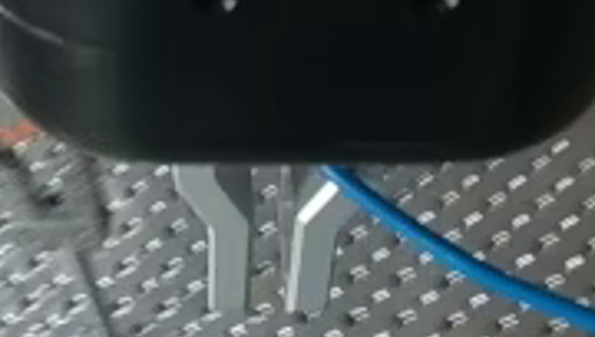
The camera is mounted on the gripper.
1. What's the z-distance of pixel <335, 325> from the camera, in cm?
42.1cm
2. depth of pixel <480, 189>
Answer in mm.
459mm
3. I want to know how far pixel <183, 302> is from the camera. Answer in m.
0.427m
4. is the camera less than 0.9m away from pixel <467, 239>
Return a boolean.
true
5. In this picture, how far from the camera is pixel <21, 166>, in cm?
29.6cm
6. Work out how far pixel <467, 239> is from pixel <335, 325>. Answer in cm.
7.1cm
